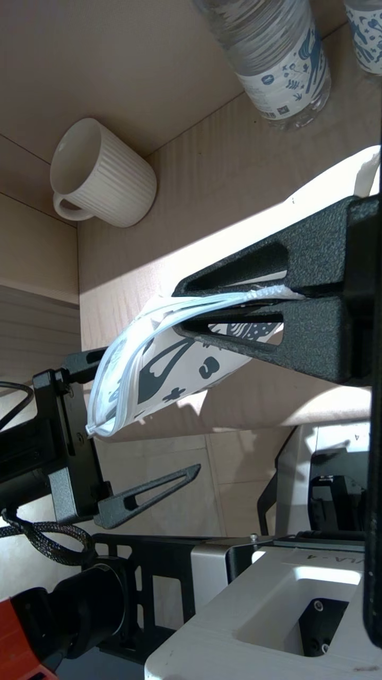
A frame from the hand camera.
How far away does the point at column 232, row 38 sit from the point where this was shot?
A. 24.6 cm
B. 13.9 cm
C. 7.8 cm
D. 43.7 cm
A.
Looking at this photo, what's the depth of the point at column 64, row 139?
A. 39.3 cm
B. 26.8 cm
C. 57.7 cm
A.
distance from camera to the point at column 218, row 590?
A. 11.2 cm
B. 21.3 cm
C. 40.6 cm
C.
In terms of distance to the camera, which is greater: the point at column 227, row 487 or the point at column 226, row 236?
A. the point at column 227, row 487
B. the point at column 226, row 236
A.
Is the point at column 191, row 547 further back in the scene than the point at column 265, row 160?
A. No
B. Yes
B.
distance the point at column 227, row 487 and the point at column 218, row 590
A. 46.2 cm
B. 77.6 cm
B.
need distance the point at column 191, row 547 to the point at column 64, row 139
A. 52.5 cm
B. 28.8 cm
A.
